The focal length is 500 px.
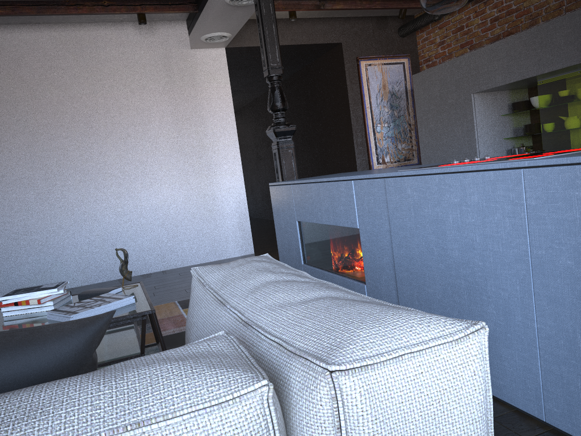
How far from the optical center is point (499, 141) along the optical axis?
5036mm

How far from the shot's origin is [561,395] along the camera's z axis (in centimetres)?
151

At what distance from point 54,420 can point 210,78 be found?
552 cm

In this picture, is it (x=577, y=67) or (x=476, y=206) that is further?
(x=577, y=67)

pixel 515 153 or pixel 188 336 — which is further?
pixel 515 153

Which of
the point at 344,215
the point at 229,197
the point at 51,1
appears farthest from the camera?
the point at 229,197

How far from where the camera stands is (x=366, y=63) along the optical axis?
6.37m

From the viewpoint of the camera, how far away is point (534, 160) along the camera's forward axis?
57.8 inches

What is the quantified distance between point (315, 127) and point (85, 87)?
3.32 meters

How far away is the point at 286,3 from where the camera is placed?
5339mm

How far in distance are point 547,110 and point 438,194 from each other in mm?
3259

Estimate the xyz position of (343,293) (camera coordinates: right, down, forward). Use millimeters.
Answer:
(104, 142, 985)

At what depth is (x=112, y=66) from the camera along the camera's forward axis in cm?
538

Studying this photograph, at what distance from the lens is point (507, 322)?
5.50ft

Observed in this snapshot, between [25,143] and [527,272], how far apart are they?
5042mm

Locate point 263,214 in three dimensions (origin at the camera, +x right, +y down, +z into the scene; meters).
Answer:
(-0.57, -0.13, 10.62)

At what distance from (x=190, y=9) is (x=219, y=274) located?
4.31 m

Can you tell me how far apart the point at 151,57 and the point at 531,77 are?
382 cm

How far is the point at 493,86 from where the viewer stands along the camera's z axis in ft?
15.2

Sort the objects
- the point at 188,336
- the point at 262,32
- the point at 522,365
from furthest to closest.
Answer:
1. the point at 262,32
2. the point at 522,365
3. the point at 188,336

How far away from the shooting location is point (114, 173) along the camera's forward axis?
5434 millimetres

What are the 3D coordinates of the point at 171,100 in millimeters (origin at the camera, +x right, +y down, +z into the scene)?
(-1331, -1342, 5608)

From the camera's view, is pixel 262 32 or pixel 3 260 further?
pixel 3 260
